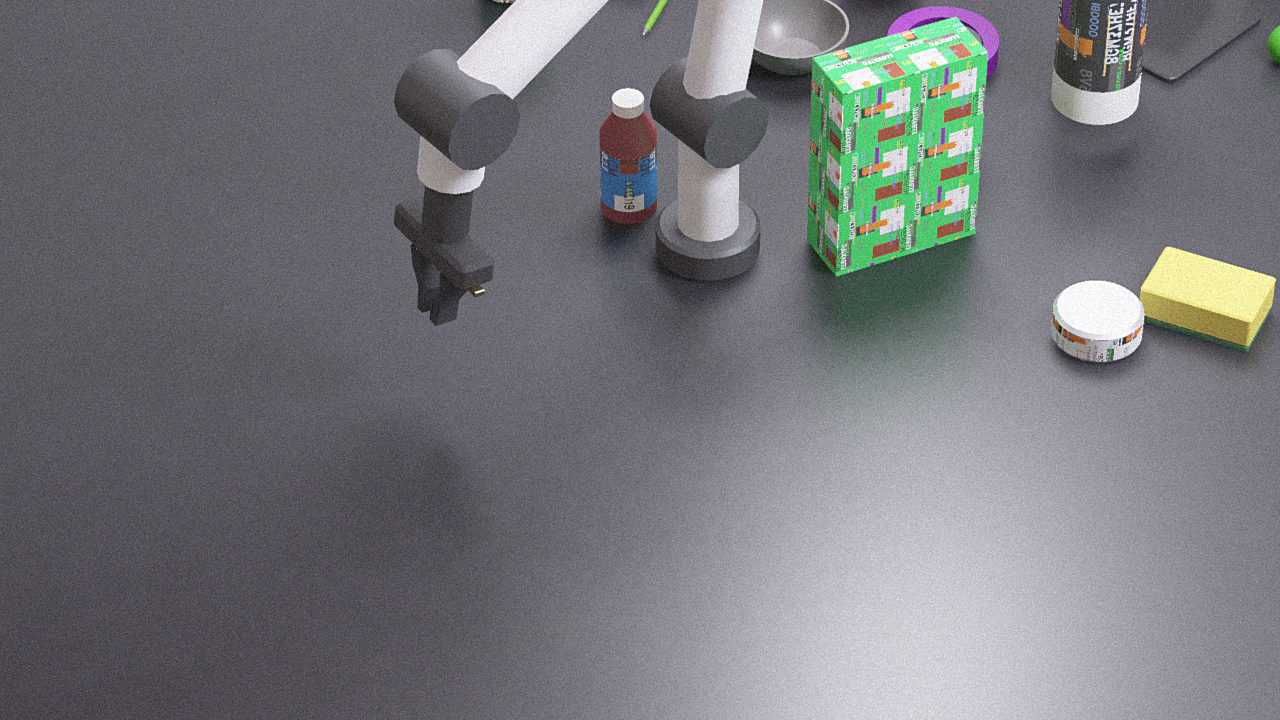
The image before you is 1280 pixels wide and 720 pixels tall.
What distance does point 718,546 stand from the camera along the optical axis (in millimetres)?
3351

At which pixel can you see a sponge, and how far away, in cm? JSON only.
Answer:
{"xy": [1207, 298], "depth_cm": 354.3}

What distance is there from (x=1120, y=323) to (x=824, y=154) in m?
0.32

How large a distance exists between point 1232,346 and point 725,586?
1.882 ft

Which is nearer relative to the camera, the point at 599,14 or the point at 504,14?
the point at 504,14

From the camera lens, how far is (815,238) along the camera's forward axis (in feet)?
11.98

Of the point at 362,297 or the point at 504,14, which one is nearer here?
the point at 504,14

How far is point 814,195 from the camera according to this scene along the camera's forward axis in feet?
11.88

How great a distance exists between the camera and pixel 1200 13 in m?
3.94

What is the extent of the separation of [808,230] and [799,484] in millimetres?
345

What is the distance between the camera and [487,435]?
3463 millimetres

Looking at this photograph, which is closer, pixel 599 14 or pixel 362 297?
pixel 362 297

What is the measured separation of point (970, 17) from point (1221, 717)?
38.60 inches

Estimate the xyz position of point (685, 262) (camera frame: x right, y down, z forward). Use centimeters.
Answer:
(4.3, -9.3, 361.3)

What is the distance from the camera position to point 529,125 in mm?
3813

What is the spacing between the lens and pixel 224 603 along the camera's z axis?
3.30 meters

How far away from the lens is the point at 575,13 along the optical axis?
3316 mm

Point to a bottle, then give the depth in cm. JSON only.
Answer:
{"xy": [628, 160], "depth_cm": 364.2}

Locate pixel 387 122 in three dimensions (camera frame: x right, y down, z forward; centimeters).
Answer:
(-25.4, -23.9, 381.7)
